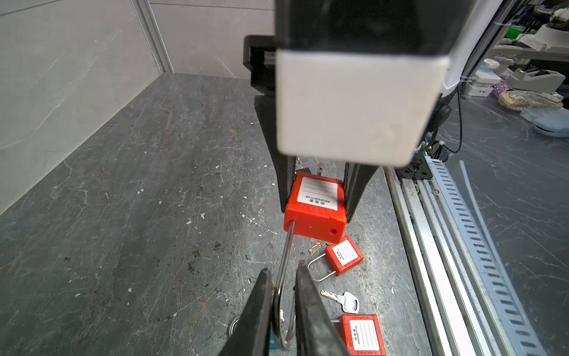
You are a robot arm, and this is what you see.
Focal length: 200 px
Q1. How far forward must the end effector still travel before its fingertips draw even with the loose silver key at (346, 301)?
[A] 2.4 inches
[B] 4.3 inches
A1. B

Q2. In this wrist-cam shot, should you move up or down to point straight at the loose silver key at (346, 301)?
[A] down
[B] up
A2. A

Q3. Before approaching the red padlock at (314, 212), how far must I move horizontally and vertically to be lined up?
[A] left: 0.8 inches / up: 0.3 inches
[B] right: 0.8 inches / up: 0.3 inches
A3. B

Q4. How far must the end effector move forward until its tips are level with the red padlock at (314, 212)?
[A] 3.3 inches
[B] 1.6 inches
A4. B

Q5. The loose silver key at (346, 301) is to the right of the end effector, true?
[A] No
[B] Yes
A5. B

